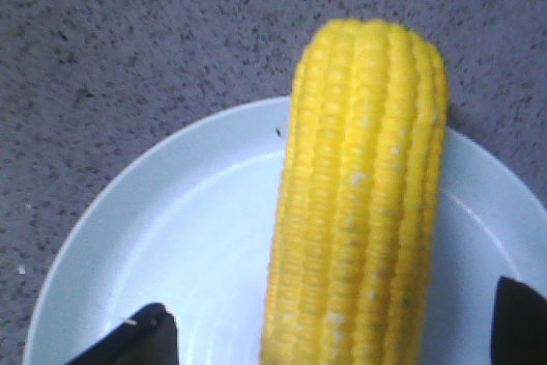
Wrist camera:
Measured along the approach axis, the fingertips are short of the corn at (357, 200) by 27 mm.
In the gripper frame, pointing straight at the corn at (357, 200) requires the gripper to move up.
